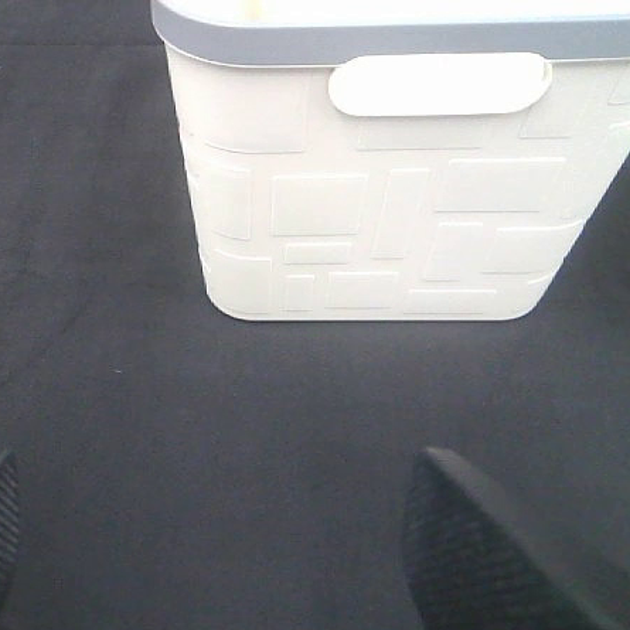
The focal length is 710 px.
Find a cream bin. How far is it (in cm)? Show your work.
Pixel: (397, 184)
Edge pixels: (184, 160), (625, 160)
Size in the image = 625 - 184 = 441 px
True size ≈ 22.3 cm
Distance from the camera = focal length * true size / size in the image = 710 * 22.3 / 441 = 35.9 cm
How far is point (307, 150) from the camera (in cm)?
35.2
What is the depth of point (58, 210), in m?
0.568
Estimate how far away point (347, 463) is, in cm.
41.1
